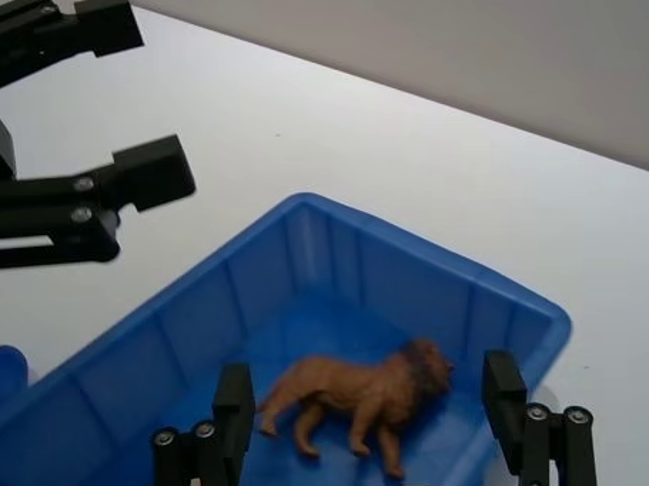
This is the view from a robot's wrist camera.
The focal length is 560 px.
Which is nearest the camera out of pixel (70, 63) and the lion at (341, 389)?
the lion at (341, 389)
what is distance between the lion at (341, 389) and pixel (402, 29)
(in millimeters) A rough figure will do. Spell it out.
three hundred ninety-two millimetres
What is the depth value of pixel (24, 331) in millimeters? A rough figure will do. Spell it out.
three hundred eighty-one millimetres
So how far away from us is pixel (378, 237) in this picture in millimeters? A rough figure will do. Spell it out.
three hundred sixteen millimetres
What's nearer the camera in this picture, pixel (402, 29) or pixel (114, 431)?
pixel (114, 431)
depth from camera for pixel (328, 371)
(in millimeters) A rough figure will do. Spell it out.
three hundred millimetres
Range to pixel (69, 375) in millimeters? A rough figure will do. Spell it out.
two hundred sixty-three millimetres
